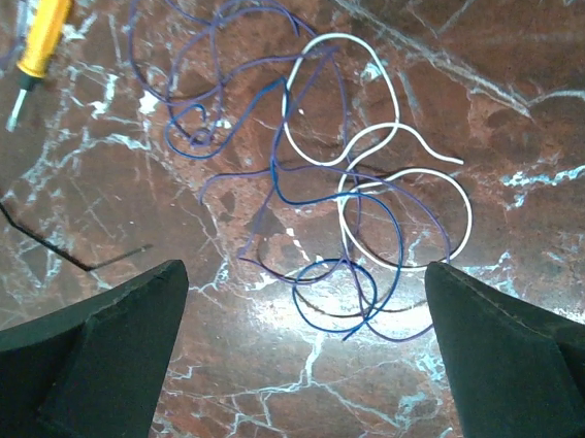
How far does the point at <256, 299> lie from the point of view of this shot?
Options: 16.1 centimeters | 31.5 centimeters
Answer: 31.5 centimeters
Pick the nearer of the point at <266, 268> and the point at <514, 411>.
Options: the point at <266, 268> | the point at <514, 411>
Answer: the point at <514, 411>
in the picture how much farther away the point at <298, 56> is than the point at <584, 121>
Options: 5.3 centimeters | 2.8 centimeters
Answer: 5.3 centimeters
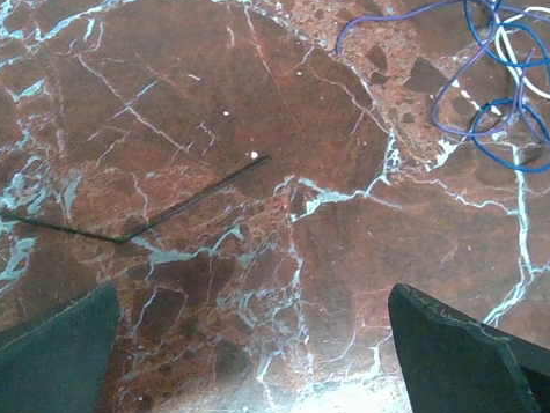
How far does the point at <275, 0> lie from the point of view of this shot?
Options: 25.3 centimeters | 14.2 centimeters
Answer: 25.3 centimeters
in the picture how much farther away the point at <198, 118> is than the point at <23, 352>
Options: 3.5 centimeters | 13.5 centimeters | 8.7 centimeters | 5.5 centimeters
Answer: 13.5 centimeters
